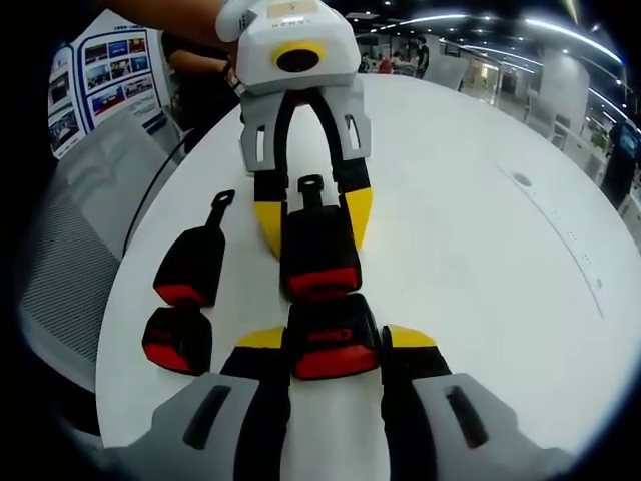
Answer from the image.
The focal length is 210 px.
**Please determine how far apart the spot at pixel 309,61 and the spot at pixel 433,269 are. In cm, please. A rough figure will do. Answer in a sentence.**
My estimate is 17 centimetres.

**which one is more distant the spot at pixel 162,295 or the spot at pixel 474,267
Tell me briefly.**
Probably the spot at pixel 474,267.

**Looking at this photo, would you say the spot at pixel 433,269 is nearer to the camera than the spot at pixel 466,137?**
Yep.

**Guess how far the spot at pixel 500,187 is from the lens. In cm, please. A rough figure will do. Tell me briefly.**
Somewhere near 21 centimetres.

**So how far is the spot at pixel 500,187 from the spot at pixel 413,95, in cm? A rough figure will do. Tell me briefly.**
Somewhere around 59 centimetres.

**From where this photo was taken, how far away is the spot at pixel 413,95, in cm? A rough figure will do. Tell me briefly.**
Around 59 centimetres.

